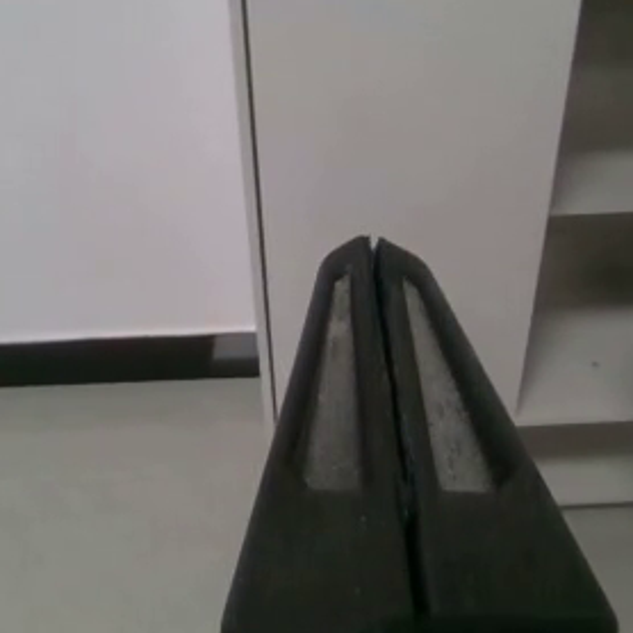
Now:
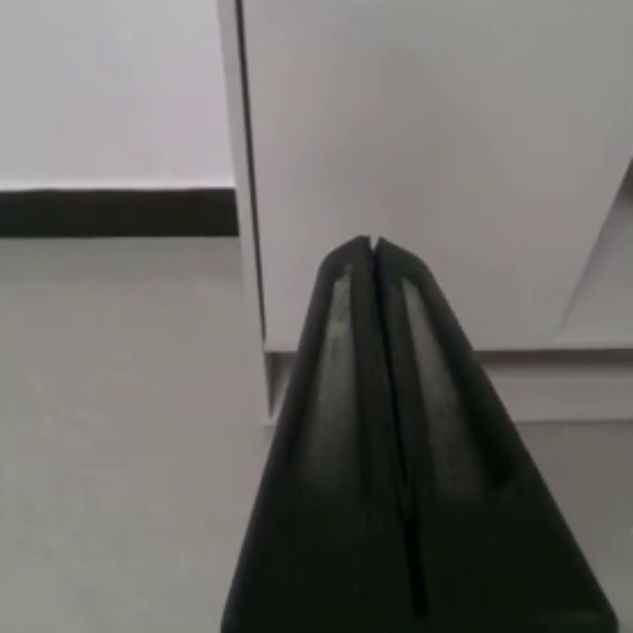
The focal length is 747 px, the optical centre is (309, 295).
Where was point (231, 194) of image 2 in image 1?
[245, 337]
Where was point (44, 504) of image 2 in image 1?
[85, 596]
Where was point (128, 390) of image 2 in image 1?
[159, 500]
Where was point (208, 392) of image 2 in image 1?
[228, 500]
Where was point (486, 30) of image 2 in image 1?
[423, 162]
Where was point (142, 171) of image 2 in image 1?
[172, 320]
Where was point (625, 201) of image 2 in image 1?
[565, 319]
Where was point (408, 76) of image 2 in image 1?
[374, 196]
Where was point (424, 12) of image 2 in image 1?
[381, 151]
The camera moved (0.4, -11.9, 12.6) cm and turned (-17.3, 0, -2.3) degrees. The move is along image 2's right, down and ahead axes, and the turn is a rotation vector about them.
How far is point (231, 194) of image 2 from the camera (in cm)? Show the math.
Same point in image 1: (245, 337)
Lens distortion: small
Corrected for the turn = (245, 337) rotated by (17.3, 0, 2.3) degrees = (246, 105)
Parallax in y = 105 - 194 = -89 px
Pixels from centre = 105 - 295 = -190 px
Depth = (focal length · move down - pixels from centre · move ahead) / parallax = (747 · (-11.9) - (-190) · 12.6) / (-89) = (-8889.3 - (-2394)) / (-89) = -6495.3 / (-89) = 73.0 cm
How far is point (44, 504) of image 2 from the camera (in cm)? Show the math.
Same point in image 1: (85, 596)
Lens distortion: small
Corrected for the turn = (85, 596) rotated by (17.3, 0, 2.3) degrees = (93, 347)
Parallax in y = 347 - 504 = -157 px
Pixels from centre = 347 - 295 = 52 px
Depth = (focal length · move down - pixels from centre · move ahead) / parallax = (747 · (-11.9) - 52 · 12.6) / (-157) = (-8889.3 - 655.2) / (-157) = -9544.5 / (-157) = 60.8 cm
